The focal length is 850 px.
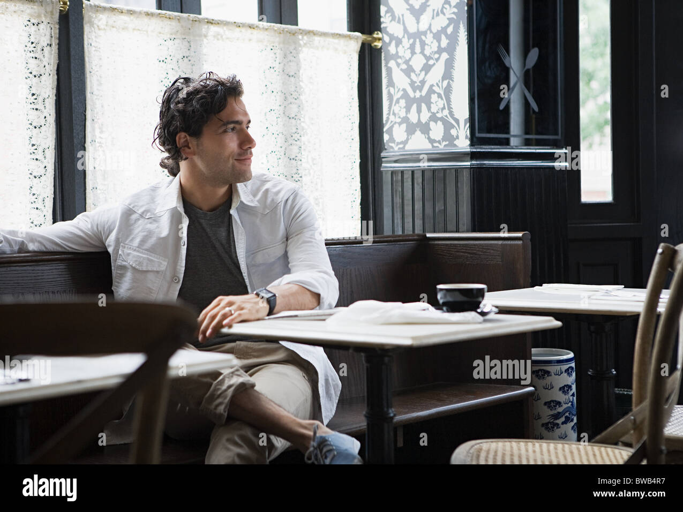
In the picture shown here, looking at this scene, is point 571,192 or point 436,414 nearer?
point 436,414

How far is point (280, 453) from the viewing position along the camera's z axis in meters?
2.31

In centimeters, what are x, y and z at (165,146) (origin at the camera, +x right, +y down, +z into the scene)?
(-57, -36, 277)

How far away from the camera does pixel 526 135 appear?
3.74 m

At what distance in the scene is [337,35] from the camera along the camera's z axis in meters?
3.86

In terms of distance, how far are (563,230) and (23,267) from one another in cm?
244

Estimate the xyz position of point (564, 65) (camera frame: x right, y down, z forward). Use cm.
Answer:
(114, -97, 431)

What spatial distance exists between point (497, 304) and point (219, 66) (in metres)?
1.75

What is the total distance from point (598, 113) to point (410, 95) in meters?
1.17

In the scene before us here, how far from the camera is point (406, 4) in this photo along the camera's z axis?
3917 mm

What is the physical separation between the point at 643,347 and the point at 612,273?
2.84 metres

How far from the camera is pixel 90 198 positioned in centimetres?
313

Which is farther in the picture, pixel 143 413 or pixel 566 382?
pixel 566 382

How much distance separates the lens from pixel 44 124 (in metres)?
3.01

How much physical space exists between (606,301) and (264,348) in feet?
3.21

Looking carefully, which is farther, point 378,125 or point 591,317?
point 378,125

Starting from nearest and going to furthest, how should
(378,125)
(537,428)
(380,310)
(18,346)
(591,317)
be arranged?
(18,346)
(380,310)
(591,317)
(537,428)
(378,125)

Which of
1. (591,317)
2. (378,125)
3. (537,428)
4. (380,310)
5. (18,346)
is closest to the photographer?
(18,346)

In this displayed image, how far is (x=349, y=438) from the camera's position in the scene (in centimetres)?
205

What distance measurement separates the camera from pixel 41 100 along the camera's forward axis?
3001mm

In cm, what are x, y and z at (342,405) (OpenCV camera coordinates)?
(0, 52, 297)

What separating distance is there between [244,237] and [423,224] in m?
1.42

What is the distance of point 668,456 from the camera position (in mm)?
1940
